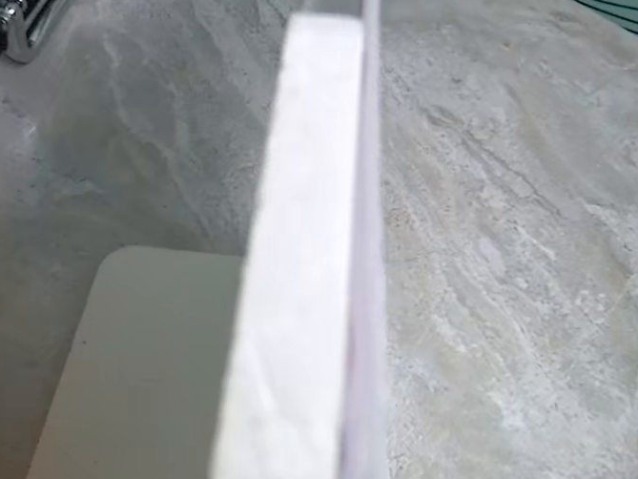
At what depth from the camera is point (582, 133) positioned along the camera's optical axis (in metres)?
0.420

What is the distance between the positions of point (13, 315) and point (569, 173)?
0.316 m

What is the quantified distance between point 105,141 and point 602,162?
29.8 centimetres

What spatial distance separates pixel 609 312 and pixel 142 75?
0.908 ft

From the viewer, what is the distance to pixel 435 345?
0.310 meters

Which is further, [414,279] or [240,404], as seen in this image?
[414,279]

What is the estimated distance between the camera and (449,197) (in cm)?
36.3

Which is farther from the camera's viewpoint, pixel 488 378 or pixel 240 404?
pixel 488 378

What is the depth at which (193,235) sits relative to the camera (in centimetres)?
30.6

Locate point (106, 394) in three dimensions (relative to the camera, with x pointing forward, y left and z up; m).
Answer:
(0.256, 0.087, -0.058)

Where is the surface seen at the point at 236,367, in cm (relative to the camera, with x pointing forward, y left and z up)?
(6.0, 0.8, -1.1)

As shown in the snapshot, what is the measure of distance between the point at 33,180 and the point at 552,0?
0.397m

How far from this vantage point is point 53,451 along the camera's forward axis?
24.1 centimetres

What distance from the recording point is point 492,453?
289 millimetres

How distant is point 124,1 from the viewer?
14.91 inches

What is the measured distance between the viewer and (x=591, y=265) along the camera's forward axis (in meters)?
0.361

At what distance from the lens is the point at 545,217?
37.3 centimetres

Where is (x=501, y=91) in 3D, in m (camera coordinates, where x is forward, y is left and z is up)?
(0.422, -0.116, 0.090)

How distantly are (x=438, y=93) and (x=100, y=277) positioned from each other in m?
0.235
